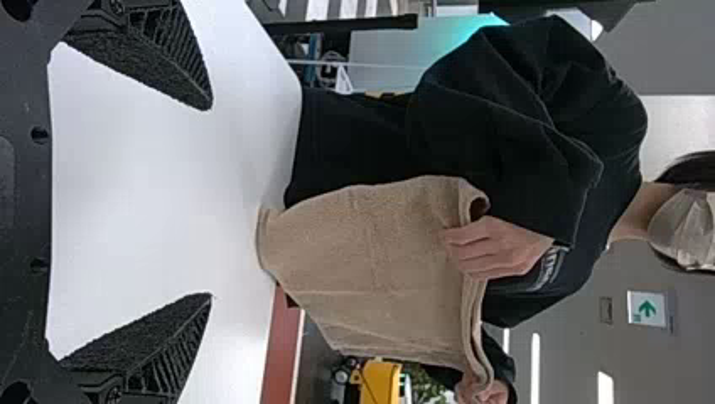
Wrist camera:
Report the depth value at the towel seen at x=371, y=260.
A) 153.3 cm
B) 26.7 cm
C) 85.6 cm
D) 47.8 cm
D
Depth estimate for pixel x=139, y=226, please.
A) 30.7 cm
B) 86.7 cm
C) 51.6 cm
A
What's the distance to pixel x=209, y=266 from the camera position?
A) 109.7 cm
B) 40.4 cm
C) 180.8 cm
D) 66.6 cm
B
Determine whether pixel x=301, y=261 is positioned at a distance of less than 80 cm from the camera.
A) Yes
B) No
A
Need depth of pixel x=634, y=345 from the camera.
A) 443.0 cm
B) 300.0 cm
B
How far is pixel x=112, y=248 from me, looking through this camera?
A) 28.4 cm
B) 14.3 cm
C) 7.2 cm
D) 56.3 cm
A
